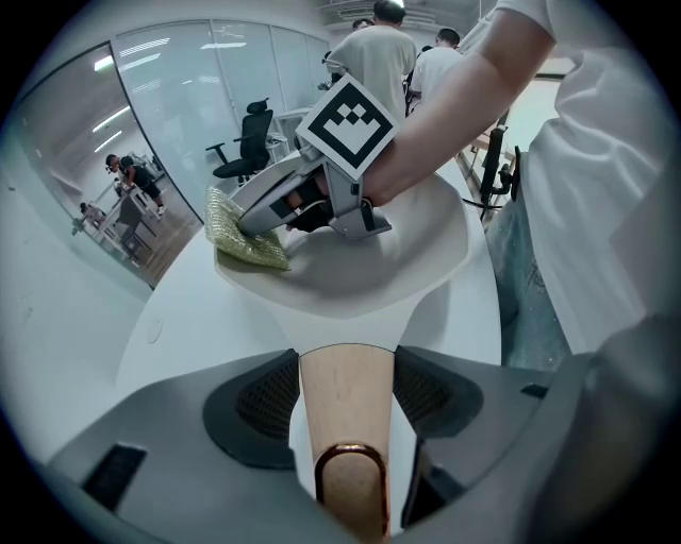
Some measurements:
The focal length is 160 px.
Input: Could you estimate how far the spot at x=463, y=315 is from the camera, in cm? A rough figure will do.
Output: 18 cm
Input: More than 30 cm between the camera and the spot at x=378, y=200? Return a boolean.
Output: false
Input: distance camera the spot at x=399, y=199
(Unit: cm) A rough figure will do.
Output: 26 cm
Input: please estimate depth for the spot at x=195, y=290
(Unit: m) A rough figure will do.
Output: 0.23 m
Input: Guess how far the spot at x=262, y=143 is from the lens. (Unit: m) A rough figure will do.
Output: 1.40 m
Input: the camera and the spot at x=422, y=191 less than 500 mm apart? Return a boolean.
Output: true
